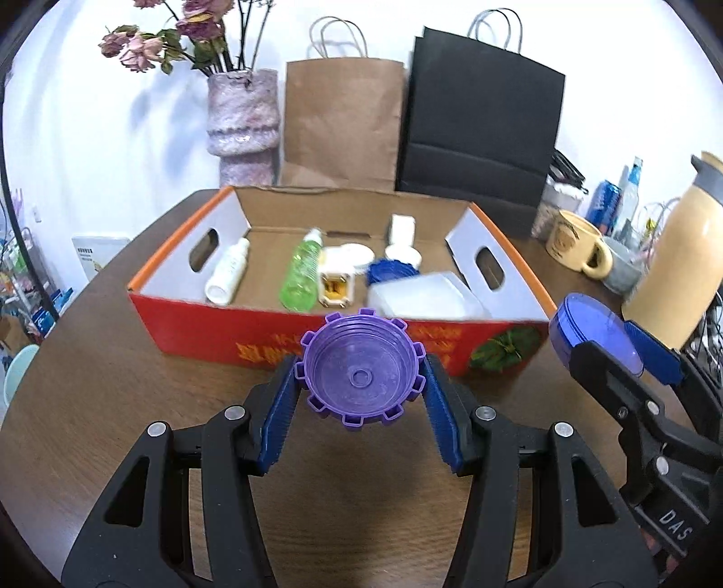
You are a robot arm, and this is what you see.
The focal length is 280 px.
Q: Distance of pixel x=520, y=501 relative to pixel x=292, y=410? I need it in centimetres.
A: about 17.0 cm
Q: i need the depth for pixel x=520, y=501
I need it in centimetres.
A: about 12.3 cm
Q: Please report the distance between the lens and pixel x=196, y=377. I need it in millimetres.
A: about 184 mm
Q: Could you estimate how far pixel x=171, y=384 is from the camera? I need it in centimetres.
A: about 17.4 cm
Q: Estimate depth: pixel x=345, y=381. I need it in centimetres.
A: about 11.8 cm
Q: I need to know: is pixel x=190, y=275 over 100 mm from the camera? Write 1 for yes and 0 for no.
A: 1
